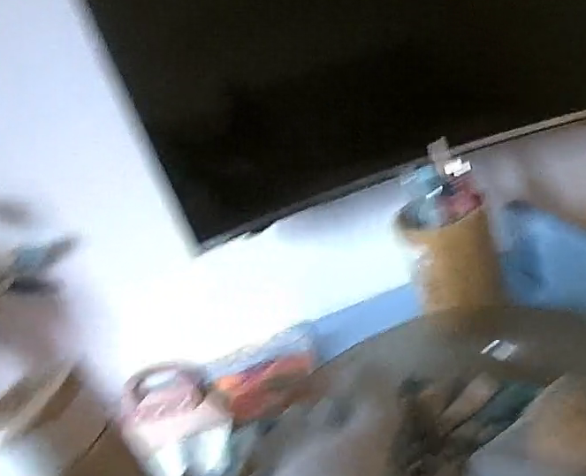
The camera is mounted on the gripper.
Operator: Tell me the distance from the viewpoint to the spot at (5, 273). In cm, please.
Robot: Around 61.1 centimeters.
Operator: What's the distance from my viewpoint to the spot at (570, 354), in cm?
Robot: Around 34.2 centimeters.
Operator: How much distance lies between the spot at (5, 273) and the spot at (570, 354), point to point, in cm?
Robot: Around 61.4 centimeters.
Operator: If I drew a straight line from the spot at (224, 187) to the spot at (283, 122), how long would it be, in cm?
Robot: Around 8.4 centimeters.
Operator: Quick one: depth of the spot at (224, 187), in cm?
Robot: Around 53.0 centimeters.
